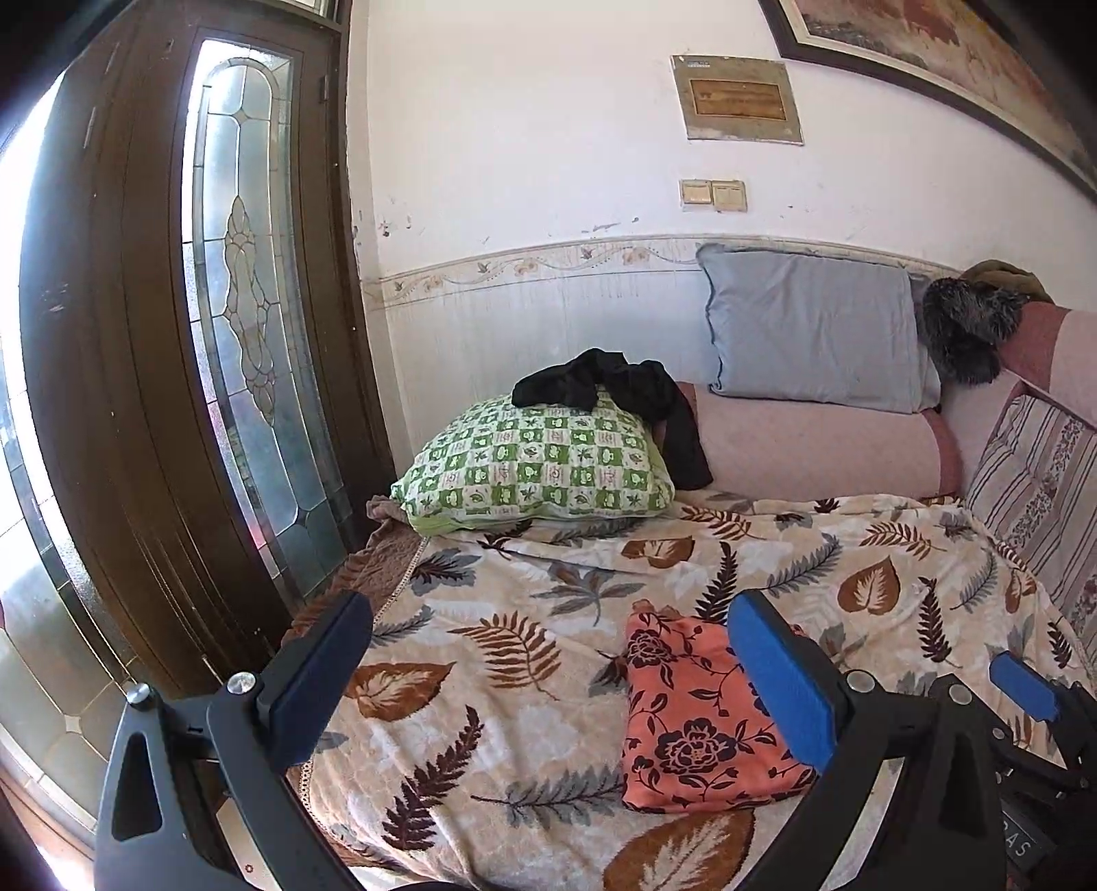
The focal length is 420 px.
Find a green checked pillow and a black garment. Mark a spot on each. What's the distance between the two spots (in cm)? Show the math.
Green checked pillow: pixel (500, 465), depth ≈ 75.4 cm
Black garment: pixel (645, 391), depth ≈ 85.4 cm
Gap across the image ≈ 32.9 cm
Depth gap = 85.4 - 75.4 = 10.0 cm
Straight-line distance = √(gap across the image² + depth gap²) = √(32.9² + 10.0²) = 34.4 cm
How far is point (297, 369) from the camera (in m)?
0.950
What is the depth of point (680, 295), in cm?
96.4
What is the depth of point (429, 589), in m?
0.671
